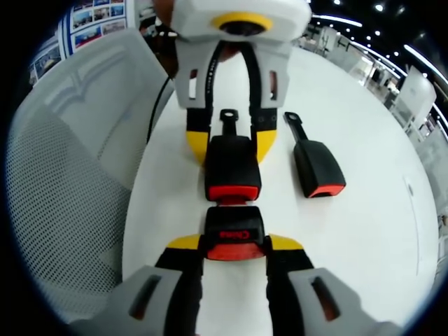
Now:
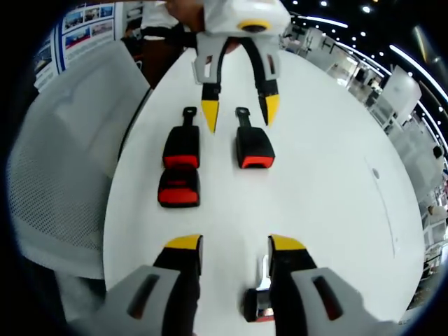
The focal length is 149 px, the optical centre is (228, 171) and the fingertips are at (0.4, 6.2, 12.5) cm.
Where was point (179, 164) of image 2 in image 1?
[229, 197]
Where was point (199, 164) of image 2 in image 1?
[256, 196]
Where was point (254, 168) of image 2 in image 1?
[320, 197]
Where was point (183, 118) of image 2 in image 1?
[221, 124]
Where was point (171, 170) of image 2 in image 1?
[220, 207]
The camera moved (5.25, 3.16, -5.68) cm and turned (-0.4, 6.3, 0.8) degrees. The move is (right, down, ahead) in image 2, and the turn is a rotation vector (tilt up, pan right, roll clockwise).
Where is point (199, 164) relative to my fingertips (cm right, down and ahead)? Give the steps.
Match in image 1: (256, 196)
Lens distortion: small
Without the rotation = (256, 196) rotated by (0.4, -6.3, -0.8) degrees = (240, 194)
Shift in x = 240 - 199 = 41 px
Pixels from centre = 240 - 228 = 12 px
Depth = (focal length * move right - pixels from centre * move ahead) / shift = (149 * 5.25 - 12 * (-5.68)) / 41 = (782.25 - (-68.16)) / 41 = 850.41 / 41 = 20.7 cm
Right of the camera = (x - centre x) * depth / focal length = (199 - 228) * 20.7 / 149 = -4.0 cm
Down from the camera = (y - centre y) * depth / focal length = (164 - 171) * 20.7 / 149 = -1.0 cm
Offset = (right, down, depth) - fingertips = (-4.0, -1.0, 20.7) - (0.4, 6.2, 12.5) = (-4.4, -7.2, 8.2) cm
Between the fingers? no
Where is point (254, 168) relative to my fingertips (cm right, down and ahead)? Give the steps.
Match in image 1: (320, 197)
Lens distortion: too large to triangulate
Depth by eye: about 22.1 cm
Right of the camera = (x - centre x) * depth / focal length = (254 - 228) * 22.1 / 149 = 3.9 cm
Down from the camera = (y - centre y) * depth / focal length = (168 - 171) * 22.1 / 149 = -0.4 cm
Offset = (right, down, depth) - fingertips = (3.9, -0.4, 22.1) - (0.4, 6.2, 12.5) = (3.5, -6.6, 9.6) cm
Between the fingers? no
